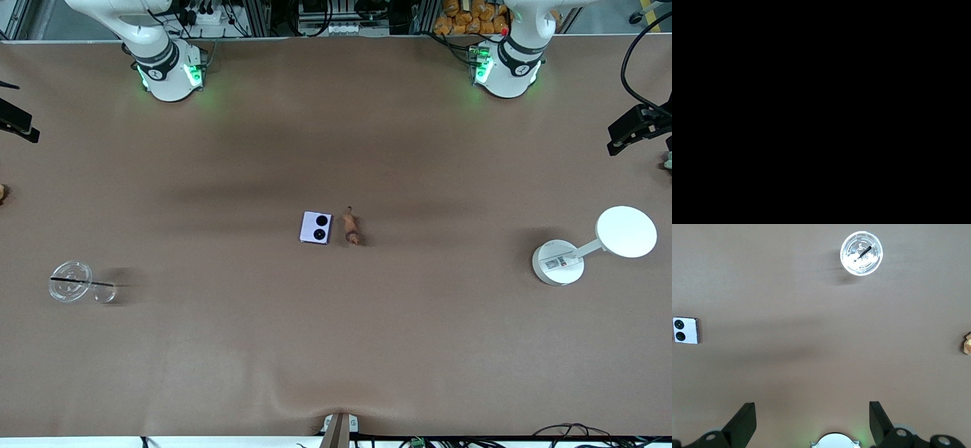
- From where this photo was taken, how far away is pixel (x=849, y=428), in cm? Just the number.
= 71.6
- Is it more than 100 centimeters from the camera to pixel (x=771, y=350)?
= No
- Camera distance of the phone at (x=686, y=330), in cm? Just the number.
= 63.3
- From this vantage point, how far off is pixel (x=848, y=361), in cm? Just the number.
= 65.1
